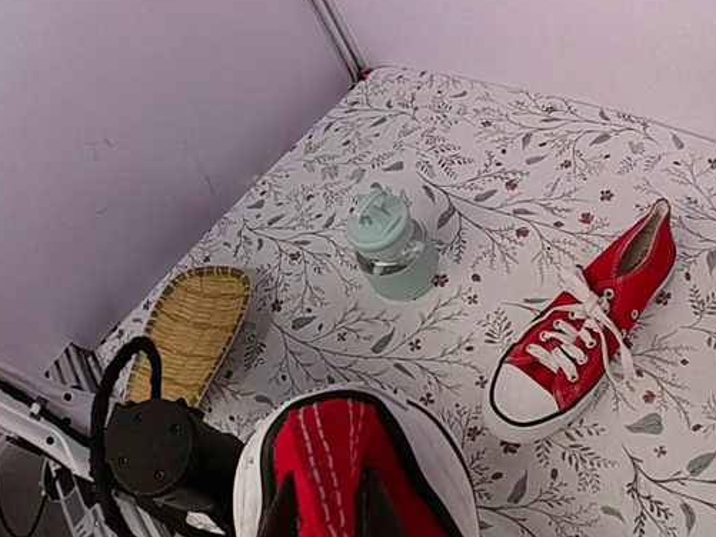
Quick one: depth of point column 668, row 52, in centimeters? Approx. 43.3 cm
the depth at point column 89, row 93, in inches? Approx. 23.7 in
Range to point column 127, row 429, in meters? Approx. 0.250 m
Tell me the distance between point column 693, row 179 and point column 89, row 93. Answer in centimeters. Approx. 80.1 cm
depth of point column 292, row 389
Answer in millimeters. Approx. 520 mm
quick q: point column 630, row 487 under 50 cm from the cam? Yes
